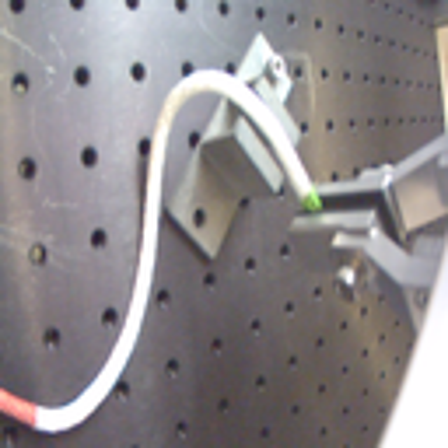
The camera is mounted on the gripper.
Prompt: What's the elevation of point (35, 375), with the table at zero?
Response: 0.000 m

